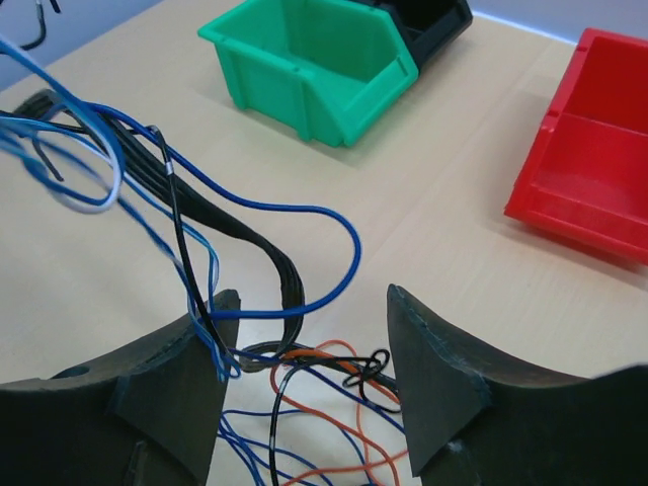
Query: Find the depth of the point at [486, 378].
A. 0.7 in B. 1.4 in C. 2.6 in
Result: C
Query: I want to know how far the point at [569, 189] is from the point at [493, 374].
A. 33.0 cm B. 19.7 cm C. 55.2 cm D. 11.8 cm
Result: A
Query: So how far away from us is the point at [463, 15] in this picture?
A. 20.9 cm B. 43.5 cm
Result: B
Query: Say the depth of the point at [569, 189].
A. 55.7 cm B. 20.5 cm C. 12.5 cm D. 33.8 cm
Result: D
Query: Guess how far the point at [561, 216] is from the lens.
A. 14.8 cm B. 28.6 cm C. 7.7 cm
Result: B
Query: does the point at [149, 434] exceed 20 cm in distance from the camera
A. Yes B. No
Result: B
